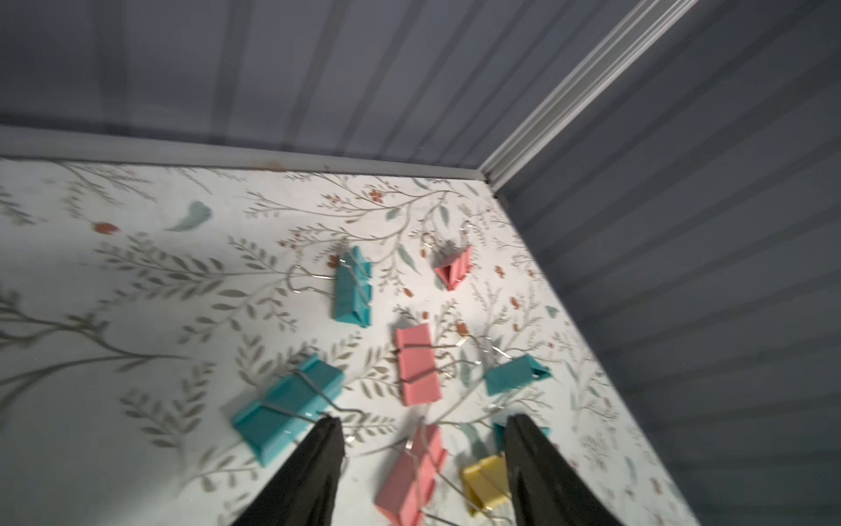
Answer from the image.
Input: How far left/right must the TCP travel to sit in line with the teal clip at x=351, y=311?
A. 4.5 centimeters to the left
B. 4.5 centimeters to the right
Output: A.
Input: Sideways distance, fingertips to the blue clip at x=267, y=428?
A. 7.1 centimeters to the left
B. 7.1 centimeters to the right
Output: A.
Input: How far in the gripper's pointing direction does the teal clip at x=351, y=311 lie beyond the fingertips?
A. 6.2 centimeters
B. 9.8 centimeters
Output: B.
